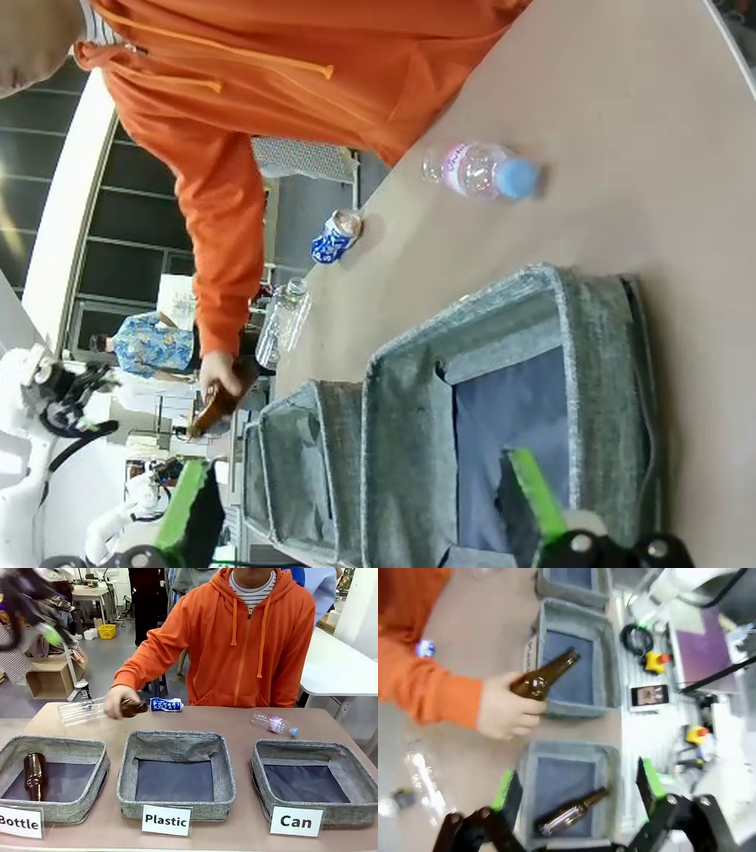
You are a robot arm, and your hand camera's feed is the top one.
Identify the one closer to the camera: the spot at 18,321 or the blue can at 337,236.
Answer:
The blue can at 337,236
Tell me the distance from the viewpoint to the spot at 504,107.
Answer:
0.51 metres
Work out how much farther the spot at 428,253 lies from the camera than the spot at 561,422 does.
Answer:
0.26 metres
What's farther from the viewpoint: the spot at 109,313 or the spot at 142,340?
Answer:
The spot at 109,313
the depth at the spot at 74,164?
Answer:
5.59 metres
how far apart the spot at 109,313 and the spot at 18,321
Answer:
1.76 metres
